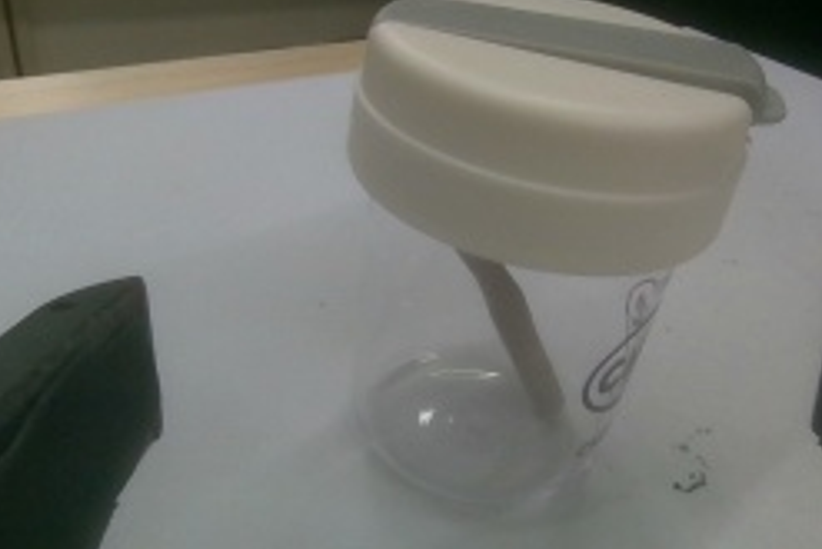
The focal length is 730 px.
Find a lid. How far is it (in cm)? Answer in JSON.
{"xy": [550, 118], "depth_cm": 11.8}
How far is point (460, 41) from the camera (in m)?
0.138
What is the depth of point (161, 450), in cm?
19.3
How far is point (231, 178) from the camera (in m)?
0.319
